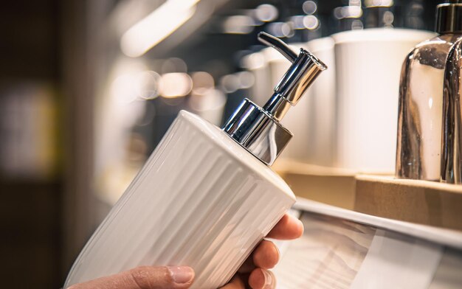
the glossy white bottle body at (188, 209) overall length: 12.5 centimetres
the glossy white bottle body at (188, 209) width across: 8.0 centimetres
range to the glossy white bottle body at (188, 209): 46.4 centimetres
